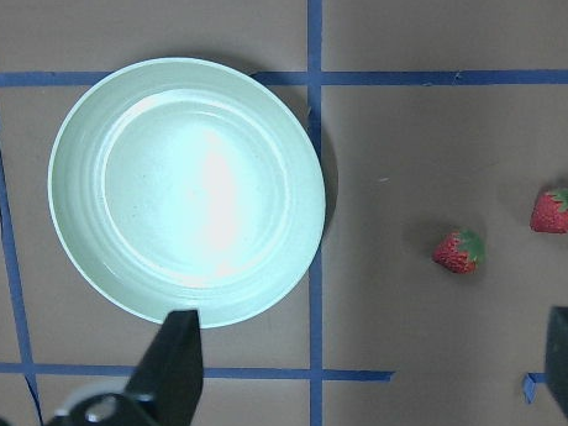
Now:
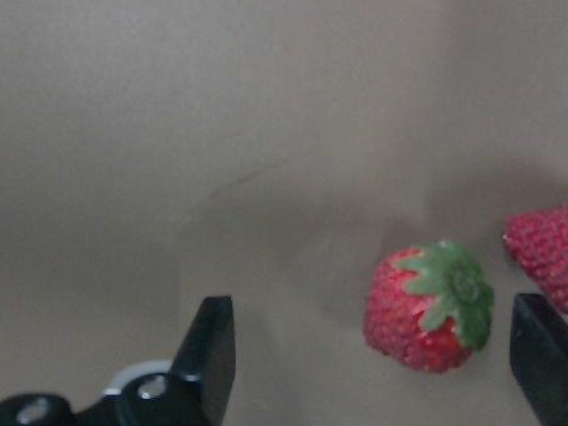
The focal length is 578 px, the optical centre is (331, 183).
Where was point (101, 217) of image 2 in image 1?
[439, 176]
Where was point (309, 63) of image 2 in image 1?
[519, 125]
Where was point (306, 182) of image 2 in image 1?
[514, 167]
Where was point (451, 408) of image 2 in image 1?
[562, 265]
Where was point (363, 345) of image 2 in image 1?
[528, 233]
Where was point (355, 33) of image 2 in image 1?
[536, 116]
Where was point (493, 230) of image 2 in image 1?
out of view
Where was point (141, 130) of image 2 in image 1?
[459, 145]
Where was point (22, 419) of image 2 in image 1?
on the gripper
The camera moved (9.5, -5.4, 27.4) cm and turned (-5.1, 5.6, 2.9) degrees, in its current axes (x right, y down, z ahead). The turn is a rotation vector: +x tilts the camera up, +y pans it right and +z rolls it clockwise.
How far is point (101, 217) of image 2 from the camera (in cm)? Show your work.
Same point in image 1: (439, 176)
Lens distortion: small
With the camera's turn undone = (439, 176) rotated by (5.1, -5.6, -2.9) degrees = (380, 121)
Parallax in x = 380 - 101 = 279 px
Pixels from centre = 380 - 331 = 49 px
Depth = (focal length × move right - pixels from centre × move ahead) / parallax = (578 × 9.5 - 49 × 27.4) / 279 = (5491 - 1342.6) / 279 = 4148.4 / 279 = 14.9 cm
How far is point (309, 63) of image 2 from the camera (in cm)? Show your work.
Same point in image 1: (519, 125)
Lens distortion: small
With the camera's turn undone = (519, 125) rotated by (5.1, -5.6, -2.9) degrees = (456, 67)
Parallax in x = 456 - 309 = 147 px
Pixels from centre = 456 - 331 = 125 px
Depth = (focal length × move right - pixels from centre × move ahead) / parallax = (578 × 9.5 - 125 × 27.4) / 147 = (5491 - 3425) / 147 = 2066 / 147 = 14.1 cm
